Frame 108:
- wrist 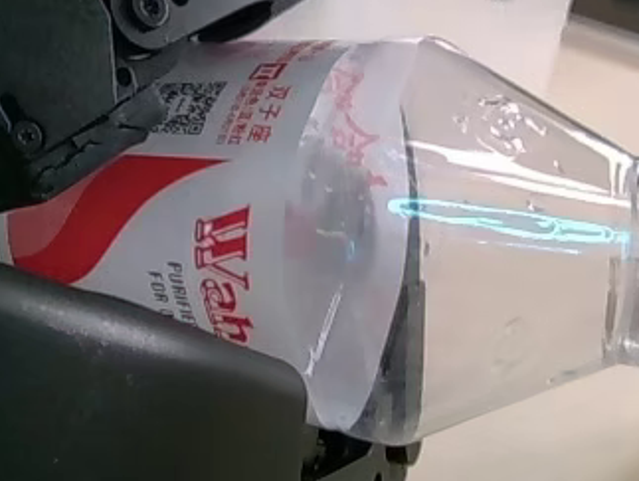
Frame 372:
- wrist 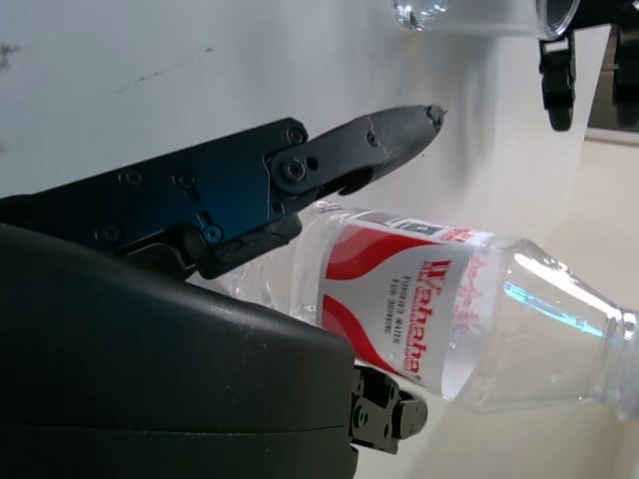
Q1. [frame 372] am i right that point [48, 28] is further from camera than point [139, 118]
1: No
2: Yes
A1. 1

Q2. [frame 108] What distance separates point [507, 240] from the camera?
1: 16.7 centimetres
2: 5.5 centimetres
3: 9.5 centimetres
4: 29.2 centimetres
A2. 3

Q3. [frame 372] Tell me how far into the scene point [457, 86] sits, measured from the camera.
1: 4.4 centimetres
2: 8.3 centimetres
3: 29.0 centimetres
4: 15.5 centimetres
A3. 3

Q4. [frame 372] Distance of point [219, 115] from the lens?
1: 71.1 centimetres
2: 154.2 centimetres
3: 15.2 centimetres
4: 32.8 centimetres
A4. 3

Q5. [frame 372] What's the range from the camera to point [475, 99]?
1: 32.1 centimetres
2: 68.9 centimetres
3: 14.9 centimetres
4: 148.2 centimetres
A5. 1

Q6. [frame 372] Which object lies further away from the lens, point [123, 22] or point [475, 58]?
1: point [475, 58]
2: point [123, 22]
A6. 1

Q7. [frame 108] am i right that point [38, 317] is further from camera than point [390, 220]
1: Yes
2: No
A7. 2

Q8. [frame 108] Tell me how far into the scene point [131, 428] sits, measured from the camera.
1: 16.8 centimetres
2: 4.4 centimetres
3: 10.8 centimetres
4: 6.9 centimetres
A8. 4

